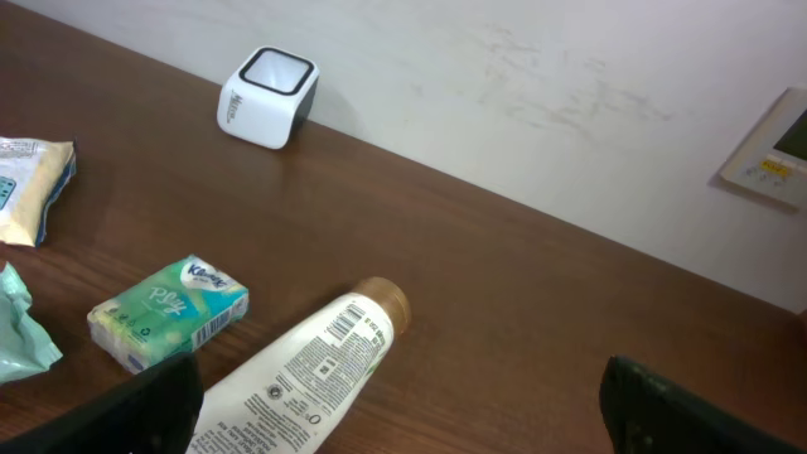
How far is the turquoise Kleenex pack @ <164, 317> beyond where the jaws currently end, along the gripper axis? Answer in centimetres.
11.9 centimetres.

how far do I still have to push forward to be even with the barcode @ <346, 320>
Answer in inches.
5.3 inches.

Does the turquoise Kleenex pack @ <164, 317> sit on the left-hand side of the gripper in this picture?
Yes.

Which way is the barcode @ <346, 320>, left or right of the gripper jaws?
Left.

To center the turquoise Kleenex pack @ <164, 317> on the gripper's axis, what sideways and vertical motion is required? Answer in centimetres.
Left 13.7 centimetres, down 7.5 centimetres.

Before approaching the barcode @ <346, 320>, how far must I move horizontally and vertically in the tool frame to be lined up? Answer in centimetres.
Left 3.4 centimetres, down 8.8 centimetres.

